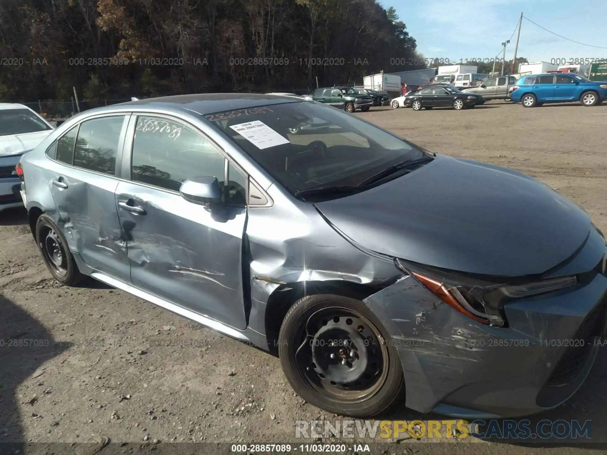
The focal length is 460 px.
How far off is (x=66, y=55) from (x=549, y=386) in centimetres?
4507

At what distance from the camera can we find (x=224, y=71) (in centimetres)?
4341

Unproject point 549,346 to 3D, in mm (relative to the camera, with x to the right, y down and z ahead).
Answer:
(1087, 526, 2027)

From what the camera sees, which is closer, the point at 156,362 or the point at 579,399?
the point at 579,399

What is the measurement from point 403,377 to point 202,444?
1140 mm

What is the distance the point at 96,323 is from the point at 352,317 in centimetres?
245

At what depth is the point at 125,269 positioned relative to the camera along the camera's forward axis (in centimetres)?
351

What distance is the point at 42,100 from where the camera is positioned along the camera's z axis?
35344 mm

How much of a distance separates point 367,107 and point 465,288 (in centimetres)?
2714

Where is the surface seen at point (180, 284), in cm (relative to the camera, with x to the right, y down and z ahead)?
(-83, 38, 311)

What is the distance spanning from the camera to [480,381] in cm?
208

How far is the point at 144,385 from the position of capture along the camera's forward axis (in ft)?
9.80

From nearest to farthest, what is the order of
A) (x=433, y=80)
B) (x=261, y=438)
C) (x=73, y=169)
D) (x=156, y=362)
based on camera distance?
(x=261, y=438) → (x=156, y=362) → (x=73, y=169) → (x=433, y=80)

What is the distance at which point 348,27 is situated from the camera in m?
56.0

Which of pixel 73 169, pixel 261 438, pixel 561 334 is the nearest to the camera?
pixel 561 334

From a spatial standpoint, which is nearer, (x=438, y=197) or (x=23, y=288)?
(x=438, y=197)

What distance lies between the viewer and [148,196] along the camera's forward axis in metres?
3.16

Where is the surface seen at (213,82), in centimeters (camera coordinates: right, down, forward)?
(-827, -1326, 4206)

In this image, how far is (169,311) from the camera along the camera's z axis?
3.52 metres

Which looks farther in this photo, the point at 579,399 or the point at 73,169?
the point at 73,169

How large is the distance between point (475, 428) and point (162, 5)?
43486 mm

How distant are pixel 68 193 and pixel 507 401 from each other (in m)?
3.60

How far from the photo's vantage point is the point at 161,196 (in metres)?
3.10
